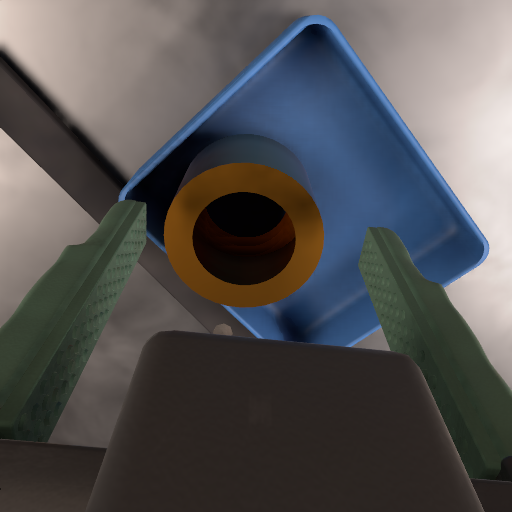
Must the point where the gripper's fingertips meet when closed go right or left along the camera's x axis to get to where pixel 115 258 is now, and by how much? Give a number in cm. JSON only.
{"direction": "left", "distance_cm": 4.0}

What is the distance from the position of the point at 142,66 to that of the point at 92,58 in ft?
0.075

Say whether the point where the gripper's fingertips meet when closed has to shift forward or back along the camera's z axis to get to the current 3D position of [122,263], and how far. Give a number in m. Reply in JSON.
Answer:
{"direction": "back", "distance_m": 0.033}

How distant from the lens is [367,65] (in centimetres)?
21.0

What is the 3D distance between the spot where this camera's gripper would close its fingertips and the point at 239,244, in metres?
0.081

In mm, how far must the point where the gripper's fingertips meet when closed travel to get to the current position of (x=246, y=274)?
69

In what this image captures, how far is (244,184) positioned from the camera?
0.592 ft

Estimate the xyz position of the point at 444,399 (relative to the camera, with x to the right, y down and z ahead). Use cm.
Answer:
(4.0, 3.0, 9.6)

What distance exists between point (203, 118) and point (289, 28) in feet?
0.165

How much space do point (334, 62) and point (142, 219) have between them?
11.7 cm

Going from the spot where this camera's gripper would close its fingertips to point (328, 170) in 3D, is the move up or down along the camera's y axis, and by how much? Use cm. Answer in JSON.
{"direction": "up", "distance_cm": 3.6}

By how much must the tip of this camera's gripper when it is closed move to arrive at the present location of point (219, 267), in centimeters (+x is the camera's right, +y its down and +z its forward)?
(-1.9, 1.4, 6.7)

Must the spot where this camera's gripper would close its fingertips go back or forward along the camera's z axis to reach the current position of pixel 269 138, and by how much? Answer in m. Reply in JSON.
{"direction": "forward", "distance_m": 0.053}

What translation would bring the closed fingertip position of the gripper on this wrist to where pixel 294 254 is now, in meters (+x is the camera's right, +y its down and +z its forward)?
(0.017, 0.007, 0.026)

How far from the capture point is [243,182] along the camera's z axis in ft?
0.591

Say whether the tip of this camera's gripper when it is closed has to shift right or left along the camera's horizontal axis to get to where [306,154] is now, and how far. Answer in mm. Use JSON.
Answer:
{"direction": "right", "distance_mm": 25}

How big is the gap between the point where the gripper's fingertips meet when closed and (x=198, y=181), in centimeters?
3.3

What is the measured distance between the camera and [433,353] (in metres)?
0.104

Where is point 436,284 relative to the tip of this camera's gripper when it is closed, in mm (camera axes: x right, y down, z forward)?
(53, 16, -37)

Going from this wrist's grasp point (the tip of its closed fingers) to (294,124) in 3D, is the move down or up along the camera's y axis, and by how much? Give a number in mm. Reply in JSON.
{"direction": "up", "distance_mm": 56}
